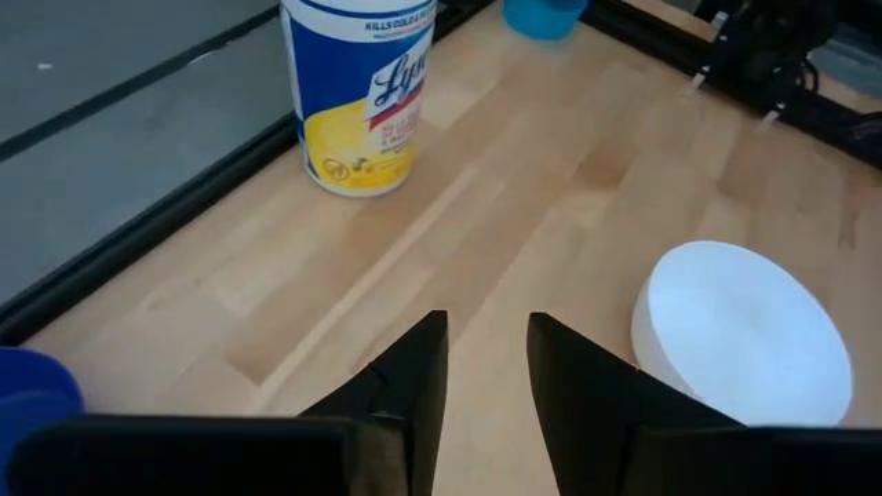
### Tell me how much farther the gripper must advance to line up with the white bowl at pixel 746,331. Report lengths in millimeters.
242 mm

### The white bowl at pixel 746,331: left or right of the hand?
Right

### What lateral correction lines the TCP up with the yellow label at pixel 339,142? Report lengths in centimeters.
9.6 cm to the left

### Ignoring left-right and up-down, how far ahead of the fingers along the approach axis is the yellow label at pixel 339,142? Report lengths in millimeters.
270 mm

